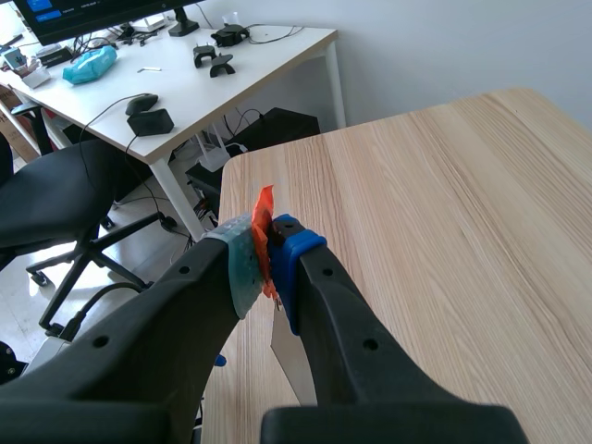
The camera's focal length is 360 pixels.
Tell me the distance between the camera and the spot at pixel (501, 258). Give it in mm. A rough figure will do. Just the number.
432
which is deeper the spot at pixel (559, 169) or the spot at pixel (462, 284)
spot at pixel (559, 169)
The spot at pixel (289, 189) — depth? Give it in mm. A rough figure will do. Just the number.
613
